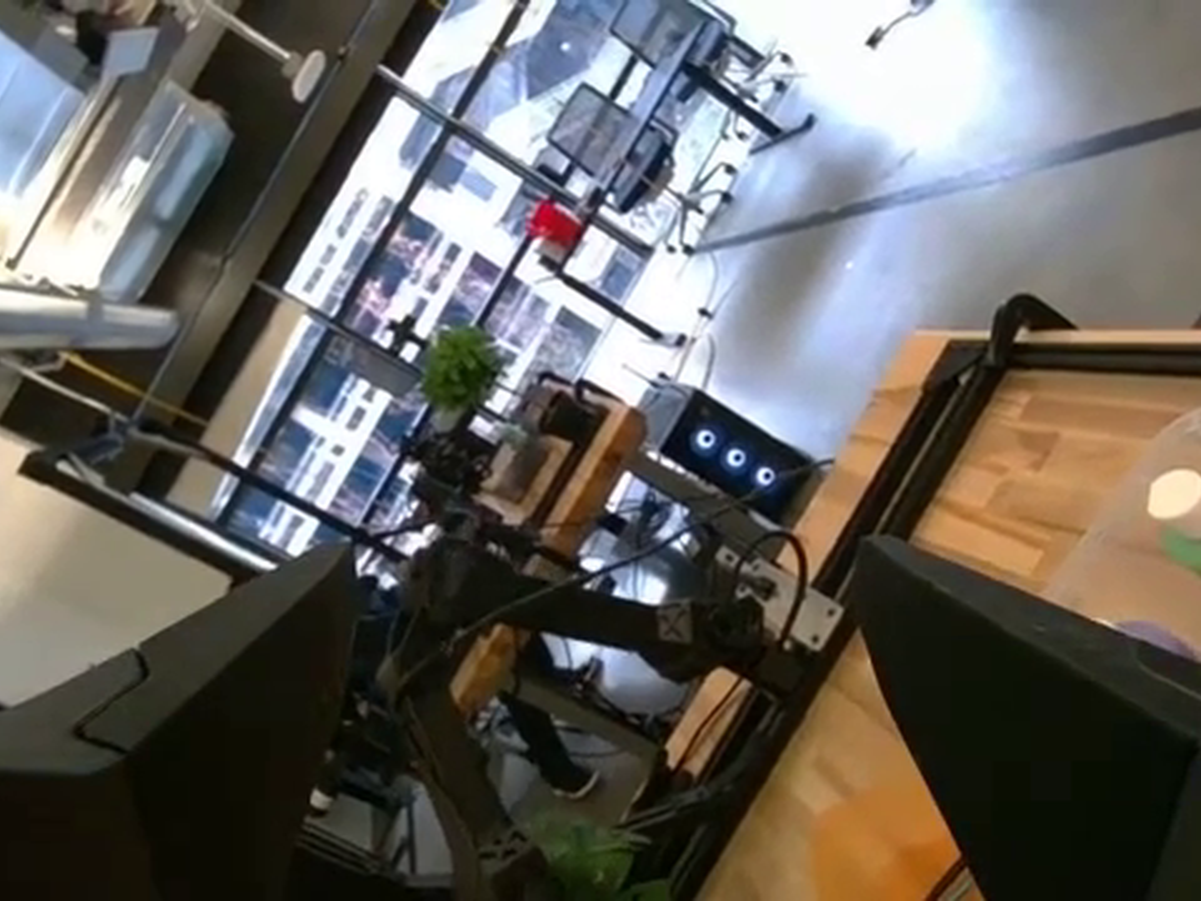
Give me the width of the leafy green plant at 464,364, please.
(a) 31 centimetres
(b) 19 centimetres
b
Give me the depth of the leafy green plant at 464,364.
(a) 302 centimetres
(b) 118 centimetres
(c) 189 centimetres
c
